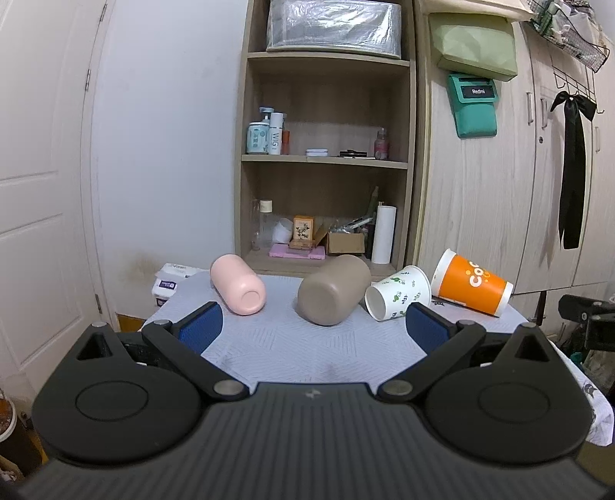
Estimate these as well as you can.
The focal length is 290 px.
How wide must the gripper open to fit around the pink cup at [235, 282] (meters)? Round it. roughly 0.06 meters
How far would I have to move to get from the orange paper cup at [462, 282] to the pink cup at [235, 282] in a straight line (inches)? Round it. ~14 inches
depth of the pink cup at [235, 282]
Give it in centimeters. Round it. The pink cup at [235, 282] sits about 37 centimeters away.
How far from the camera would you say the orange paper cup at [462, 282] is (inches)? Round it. The camera is 16 inches from the orange paper cup at [462, 282].
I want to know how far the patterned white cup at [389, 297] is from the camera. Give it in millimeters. The patterned white cup at [389, 297] sits about 374 millimeters away.
